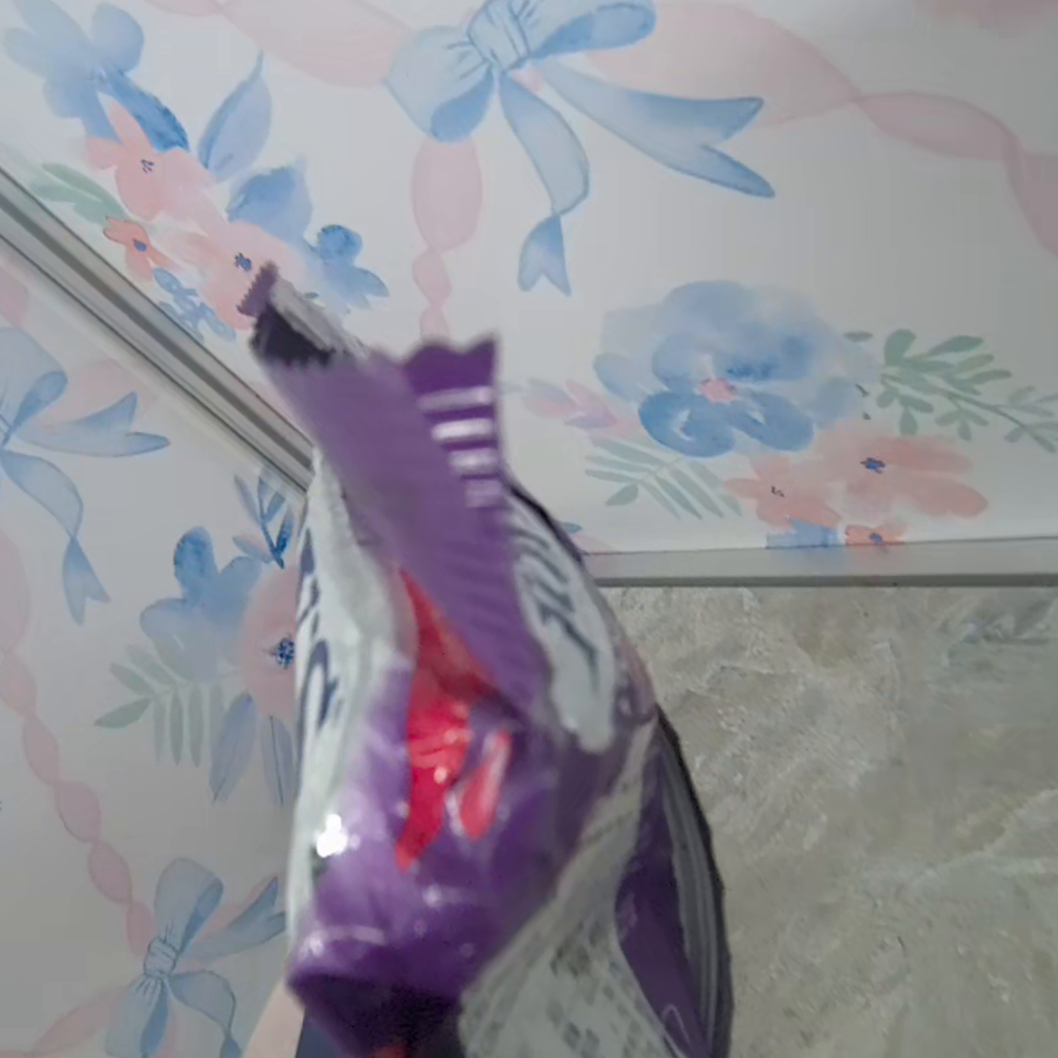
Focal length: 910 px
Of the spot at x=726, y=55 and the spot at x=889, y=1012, the spot at x=726, y=55 is higher.
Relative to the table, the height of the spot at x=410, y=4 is 40.0 centimeters.
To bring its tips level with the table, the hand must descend 42.7 centimeters.
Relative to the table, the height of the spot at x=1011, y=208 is 20.6 centimeters.
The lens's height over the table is 50.4 centimeters.
